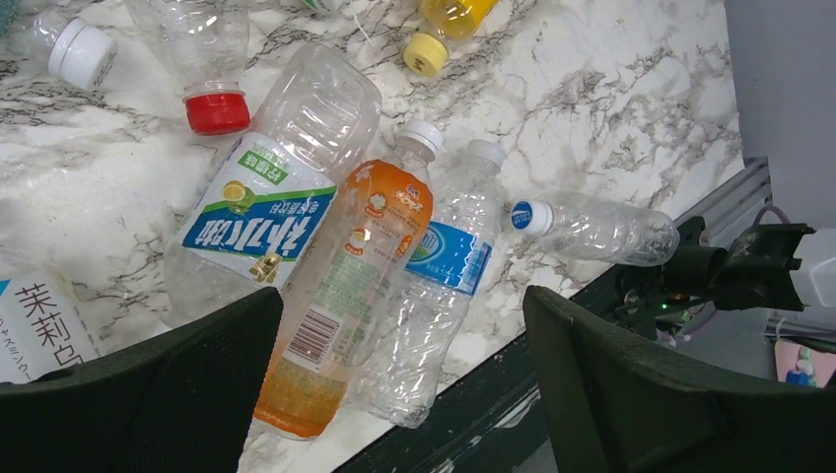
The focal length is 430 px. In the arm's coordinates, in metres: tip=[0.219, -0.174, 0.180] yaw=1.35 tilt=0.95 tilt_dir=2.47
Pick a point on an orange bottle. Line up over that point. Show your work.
Orange bottle: pixel (350, 297)
Going straight down, the gripper lands at: (301, 264)
Offset right in the picture ~ 0.027 m
Offset up in the picture ~ -0.022 m
Picture right, in the arm's axes = (cos(yaw), sin(yaw)) = (cos(1.35), sin(1.35)) = (0.219, 0.976)
Picture up, in the arm's axes = (-sin(yaw), cos(yaw)) = (-0.976, 0.219)
Move = offset right * picture right + offset up * picture up = 0.027 * (0.219, 0.976) + (-0.022) * (-0.976, 0.219) = (0.027, 0.022) m
New position = tip + move = (0.219, -0.174) + (0.027, 0.022) = (0.246, -0.152) m
Length of the move = sqrt(0.027**2 + 0.022**2) = 0.035 m
Lined up to begin with (within 0.02 m)? 0.035 >= 0.02, so no
